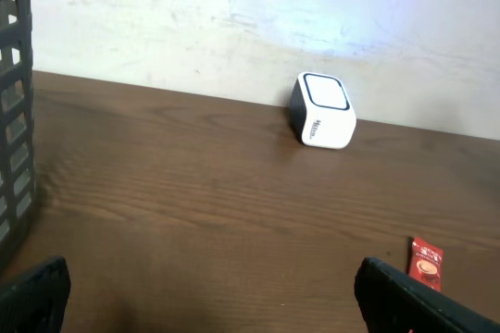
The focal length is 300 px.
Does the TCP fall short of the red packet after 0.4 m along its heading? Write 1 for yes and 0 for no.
0
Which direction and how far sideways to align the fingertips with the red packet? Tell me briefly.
Something like 0.24 m right.
